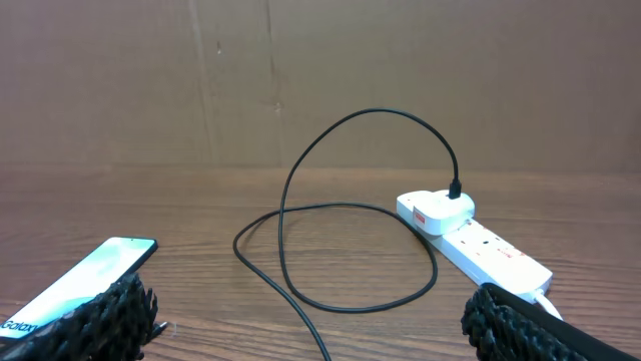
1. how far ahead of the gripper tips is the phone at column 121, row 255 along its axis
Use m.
0.255 m
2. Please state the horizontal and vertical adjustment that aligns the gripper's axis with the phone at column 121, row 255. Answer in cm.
Left: 24.7 cm, then down: 18.3 cm
